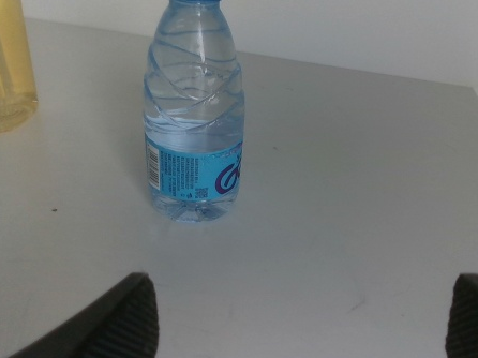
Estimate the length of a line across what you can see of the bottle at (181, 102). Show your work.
Real size ≈ 6.3 cm
Opposite edges: (145, 102), (243, 102)
Apparent size = 243 − 145 = 98 px
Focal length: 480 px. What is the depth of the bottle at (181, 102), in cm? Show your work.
Distance = focal length × real size / apparent size = 480 × 6.3 / 98 = 30.9 cm
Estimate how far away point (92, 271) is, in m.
0.296
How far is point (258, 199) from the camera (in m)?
0.381
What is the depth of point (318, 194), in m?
0.399
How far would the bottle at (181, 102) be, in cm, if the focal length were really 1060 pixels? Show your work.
Distance = focal length × real size / apparent size = 1060 × 6.3 / 98 = 68.1 cm
